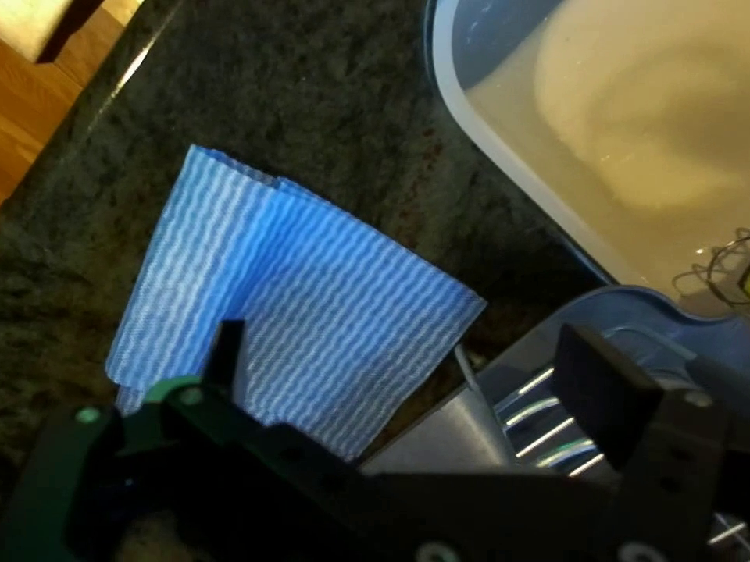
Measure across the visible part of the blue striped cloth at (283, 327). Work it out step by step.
True span ≈ 17.0 cm
Endpoints: (141, 270), (420, 383)
Apparent span = √((420 − 141)² + (383 − 270)²) = 301 px
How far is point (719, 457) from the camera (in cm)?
9.0
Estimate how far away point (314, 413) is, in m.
0.344
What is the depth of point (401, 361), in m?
0.329
